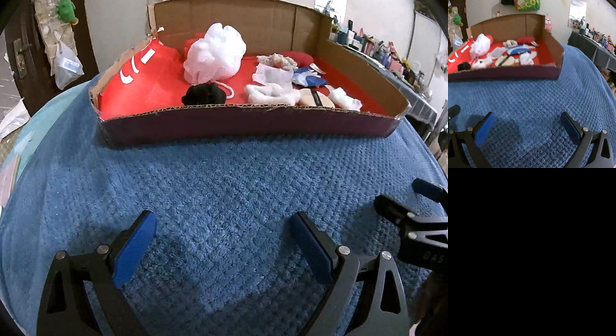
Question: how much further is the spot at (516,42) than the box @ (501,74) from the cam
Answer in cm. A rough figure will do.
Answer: By about 11 centimetres.

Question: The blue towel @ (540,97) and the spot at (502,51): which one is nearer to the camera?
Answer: The blue towel @ (540,97).

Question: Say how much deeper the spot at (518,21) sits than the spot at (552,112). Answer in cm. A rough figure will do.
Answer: Around 14 centimetres deeper.

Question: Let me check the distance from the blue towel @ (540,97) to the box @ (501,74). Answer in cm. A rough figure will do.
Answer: ~8 centimetres

